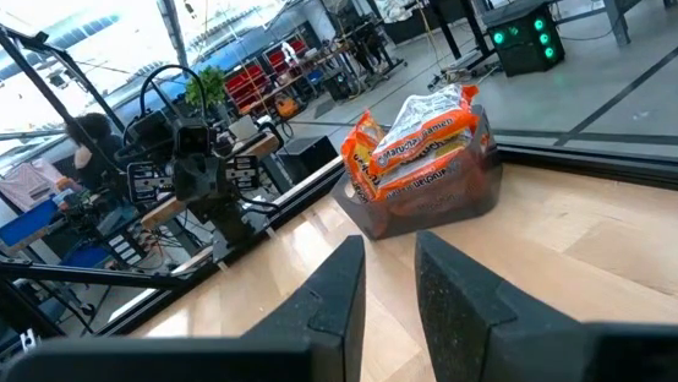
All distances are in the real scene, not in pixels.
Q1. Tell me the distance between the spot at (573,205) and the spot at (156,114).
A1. ~57.8 cm

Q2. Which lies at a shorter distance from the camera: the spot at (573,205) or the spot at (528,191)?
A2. The spot at (573,205)

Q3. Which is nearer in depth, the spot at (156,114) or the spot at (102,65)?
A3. The spot at (156,114)

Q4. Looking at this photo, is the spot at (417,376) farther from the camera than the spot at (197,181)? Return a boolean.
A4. False

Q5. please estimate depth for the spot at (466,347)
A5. ~6.9 cm

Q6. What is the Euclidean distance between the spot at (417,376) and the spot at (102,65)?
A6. ~546.0 cm

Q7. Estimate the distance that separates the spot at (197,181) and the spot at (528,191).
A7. ~42.5 cm

